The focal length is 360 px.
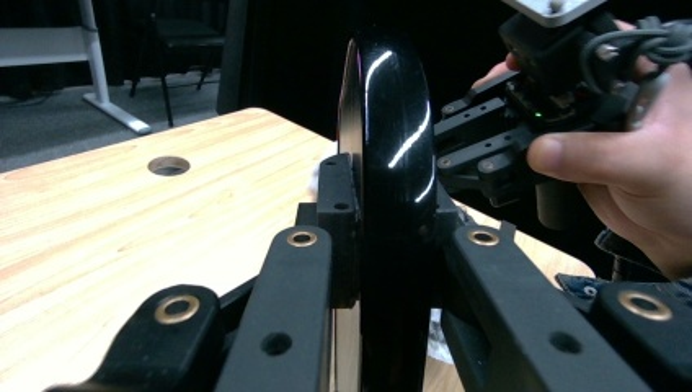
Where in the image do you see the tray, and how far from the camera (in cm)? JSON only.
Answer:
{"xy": [392, 164], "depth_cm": 7.4}

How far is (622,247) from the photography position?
0.772 feet

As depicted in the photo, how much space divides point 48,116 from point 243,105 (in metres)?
1.022

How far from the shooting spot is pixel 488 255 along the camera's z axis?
70 millimetres

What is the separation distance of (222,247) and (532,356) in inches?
13.63

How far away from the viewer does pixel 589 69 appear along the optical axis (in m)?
0.140

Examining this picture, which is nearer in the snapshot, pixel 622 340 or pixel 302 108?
pixel 622 340

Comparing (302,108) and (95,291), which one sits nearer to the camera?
(95,291)

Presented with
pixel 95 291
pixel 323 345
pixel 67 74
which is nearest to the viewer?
pixel 323 345

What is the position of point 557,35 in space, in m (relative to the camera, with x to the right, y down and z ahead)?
(0.089, -0.068, 0.148)

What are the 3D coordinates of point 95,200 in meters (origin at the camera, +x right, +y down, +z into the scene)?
(-0.267, 0.004, 0.375)

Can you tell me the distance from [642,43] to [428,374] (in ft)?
0.852

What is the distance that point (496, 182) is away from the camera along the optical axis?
0.582ft

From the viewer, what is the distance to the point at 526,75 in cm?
19.7

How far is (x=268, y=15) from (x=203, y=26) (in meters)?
0.765

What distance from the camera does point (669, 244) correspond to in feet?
0.604

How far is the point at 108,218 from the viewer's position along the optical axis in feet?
1.171

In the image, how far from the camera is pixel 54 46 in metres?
1.620
